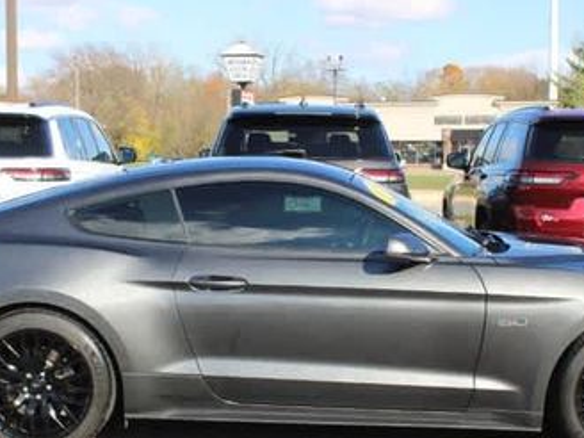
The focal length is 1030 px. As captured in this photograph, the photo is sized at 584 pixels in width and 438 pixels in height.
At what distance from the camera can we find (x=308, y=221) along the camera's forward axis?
5.02m

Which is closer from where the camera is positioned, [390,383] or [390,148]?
[390,383]

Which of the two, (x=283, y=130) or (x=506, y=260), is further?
(x=283, y=130)

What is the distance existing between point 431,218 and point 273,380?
120 cm

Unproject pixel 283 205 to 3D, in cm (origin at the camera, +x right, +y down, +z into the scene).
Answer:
(-4, -6, 505)

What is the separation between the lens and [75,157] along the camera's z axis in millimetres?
9524

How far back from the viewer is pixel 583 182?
26.7 feet

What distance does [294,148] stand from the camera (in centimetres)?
895

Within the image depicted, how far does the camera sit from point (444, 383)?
479 cm

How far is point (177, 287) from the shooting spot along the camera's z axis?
4.87m

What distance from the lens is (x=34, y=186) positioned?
28.8 feet

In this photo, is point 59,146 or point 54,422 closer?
point 54,422

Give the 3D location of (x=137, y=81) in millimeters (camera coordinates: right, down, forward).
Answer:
(-8052, -7187, 54571)

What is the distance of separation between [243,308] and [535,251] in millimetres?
1521

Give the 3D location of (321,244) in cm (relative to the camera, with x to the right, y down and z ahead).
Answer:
(14, 12, 496)

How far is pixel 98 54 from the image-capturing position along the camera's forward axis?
59034 millimetres

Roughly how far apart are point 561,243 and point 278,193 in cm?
162

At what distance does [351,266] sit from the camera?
487 cm

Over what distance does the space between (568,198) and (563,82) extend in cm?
4234

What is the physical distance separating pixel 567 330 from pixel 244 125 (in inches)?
190

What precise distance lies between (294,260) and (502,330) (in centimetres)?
103
